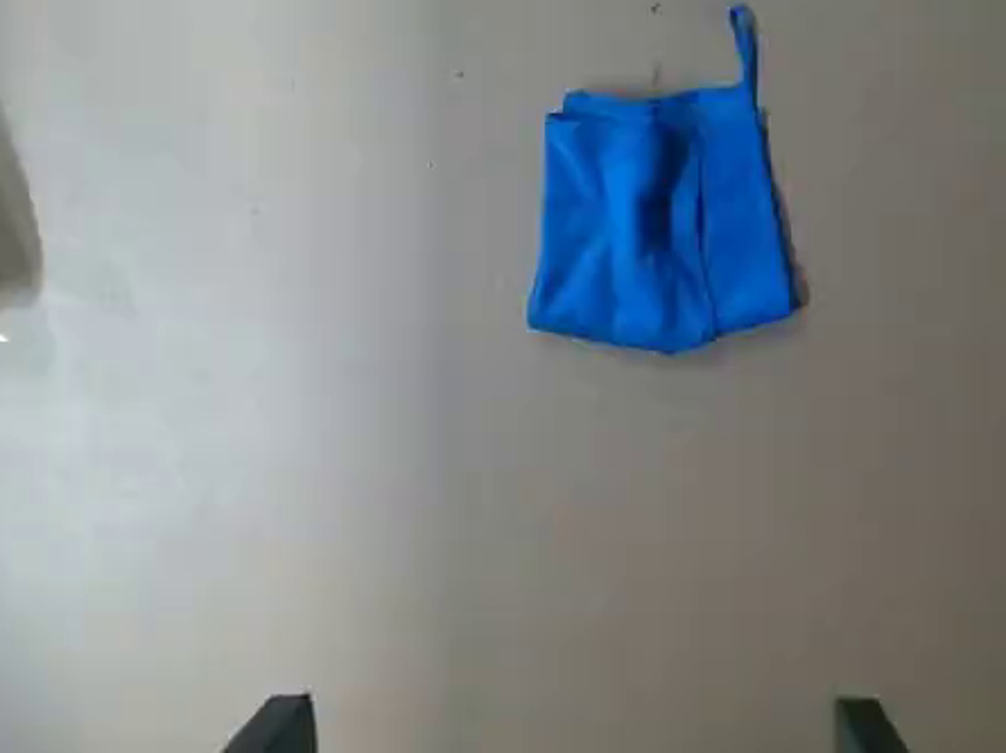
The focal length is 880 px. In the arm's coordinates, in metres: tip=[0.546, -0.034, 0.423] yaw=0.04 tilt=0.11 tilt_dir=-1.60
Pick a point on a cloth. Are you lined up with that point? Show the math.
Cloth: pixel (663, 249)
Going straight down, the gripper lands at: (622, 344)
Offset right in the picture ≈ 0.026 m
Offset up in the picture ≈ 0.058 m
Picture right, in the arm's axes = (cos(yaw), sin(yaw)) = (cos(0.04), sin(0.04)) = (0.999, 0.040)
Picture up, in the arm's axes = (-sin(yaw), cos(yaw)) = (-0.040, 0.999)
Move = offset right × picture right + offset up × picture up = 0.026 × (0.999, 0.040) + 0.058 × (-0.040, 0.999) = (0.024, 0.059) m
New position = tip + move = (0.546, -0.034) + (0.024, 0.059) = (0.570, 0.025) m
Length of the move = √(0.024² + 0.059²) = 0.064 m
Lined up (within 0.02 m)? 0.064 ≥ 0.02, so no
